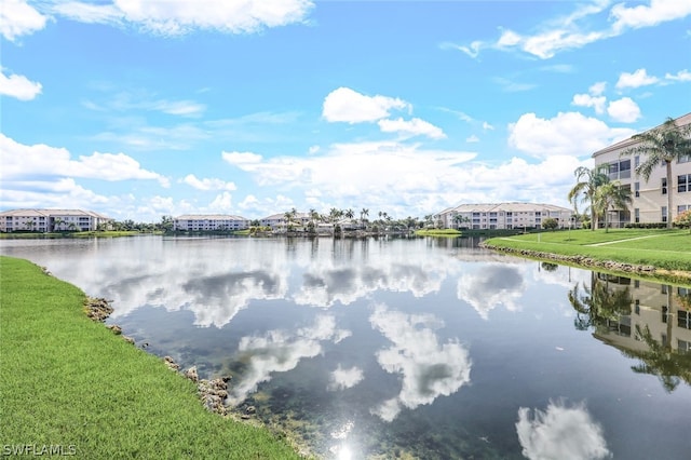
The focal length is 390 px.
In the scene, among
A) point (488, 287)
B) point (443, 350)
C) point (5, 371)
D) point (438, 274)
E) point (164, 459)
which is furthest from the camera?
point (438, 274)

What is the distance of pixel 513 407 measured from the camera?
10.1 m

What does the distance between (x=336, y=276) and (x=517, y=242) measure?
45478mm

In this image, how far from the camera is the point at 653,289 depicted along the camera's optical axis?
83.9ft

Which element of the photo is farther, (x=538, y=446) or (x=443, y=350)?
(x=443, y=350)

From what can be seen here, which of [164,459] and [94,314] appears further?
[94,314]

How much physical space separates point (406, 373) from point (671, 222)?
189 ft

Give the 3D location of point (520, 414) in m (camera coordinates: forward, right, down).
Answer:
(9.74, 4.38, 4.59)

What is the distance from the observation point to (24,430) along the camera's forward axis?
24.9ft

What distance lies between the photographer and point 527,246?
59344mm

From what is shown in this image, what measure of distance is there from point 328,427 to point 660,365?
1121 centimetres

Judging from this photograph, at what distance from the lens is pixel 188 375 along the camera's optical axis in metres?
11.7

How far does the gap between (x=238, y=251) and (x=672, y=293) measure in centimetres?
5841

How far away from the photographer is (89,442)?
24.1 ft

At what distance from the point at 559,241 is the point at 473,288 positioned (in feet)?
132

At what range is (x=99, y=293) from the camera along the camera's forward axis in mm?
26859

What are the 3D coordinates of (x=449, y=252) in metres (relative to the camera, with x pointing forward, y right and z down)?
(63.22, 16.86, 3.58)

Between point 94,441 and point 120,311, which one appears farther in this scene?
point 120,311

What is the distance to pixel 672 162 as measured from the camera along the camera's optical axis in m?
55.4

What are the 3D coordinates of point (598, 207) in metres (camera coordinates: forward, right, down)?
(61.44, 39.83, -3.48)

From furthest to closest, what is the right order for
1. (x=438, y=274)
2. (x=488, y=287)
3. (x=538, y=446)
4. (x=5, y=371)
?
(x=438, y=274)
(x=488, y=287)
(x=5, y=371)
(x=538, y=446)

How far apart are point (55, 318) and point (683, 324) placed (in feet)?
89.2

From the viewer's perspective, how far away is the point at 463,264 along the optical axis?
4472cm
